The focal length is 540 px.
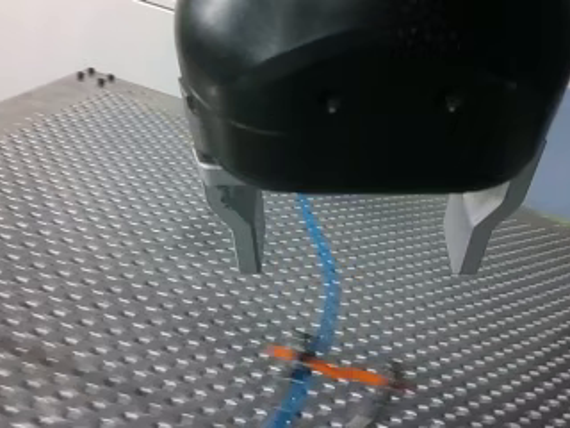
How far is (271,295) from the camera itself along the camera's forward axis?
18.08 inches

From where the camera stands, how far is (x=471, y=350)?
0.46 meters

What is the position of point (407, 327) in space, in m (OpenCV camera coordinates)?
(0.107, 0.099, 0.469)

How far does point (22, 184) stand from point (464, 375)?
42.3 centimetres

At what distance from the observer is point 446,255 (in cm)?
59.9

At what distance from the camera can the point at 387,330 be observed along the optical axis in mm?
455

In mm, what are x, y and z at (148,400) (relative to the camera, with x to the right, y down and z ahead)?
(-83, 114, 334)

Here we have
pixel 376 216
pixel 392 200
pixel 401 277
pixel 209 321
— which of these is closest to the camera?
pixel 209 321

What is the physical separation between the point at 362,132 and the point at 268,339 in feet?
1.13

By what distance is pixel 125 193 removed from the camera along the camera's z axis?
1.782 ft

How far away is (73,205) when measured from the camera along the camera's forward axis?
501 millimetres

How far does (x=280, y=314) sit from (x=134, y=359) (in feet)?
0.40

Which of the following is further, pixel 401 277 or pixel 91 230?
pixel 401 277

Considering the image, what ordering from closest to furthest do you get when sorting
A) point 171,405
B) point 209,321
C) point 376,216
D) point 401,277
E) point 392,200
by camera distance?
point 171,405 → point 209,321 → point 401,277 → point 376,216 → point 392,200

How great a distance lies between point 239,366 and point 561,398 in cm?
26.4

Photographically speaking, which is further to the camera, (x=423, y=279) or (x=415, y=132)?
(x=423, y=279)

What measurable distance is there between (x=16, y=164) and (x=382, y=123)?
0.53m

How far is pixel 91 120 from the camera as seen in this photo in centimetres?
67.3

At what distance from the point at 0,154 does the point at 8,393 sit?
308 millimetres

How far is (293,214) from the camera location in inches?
23.38

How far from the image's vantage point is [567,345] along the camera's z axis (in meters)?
0.49

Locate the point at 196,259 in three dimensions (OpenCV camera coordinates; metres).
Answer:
(-0.077, 0.040, 0.476)

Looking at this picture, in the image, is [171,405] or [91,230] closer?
[171,405]
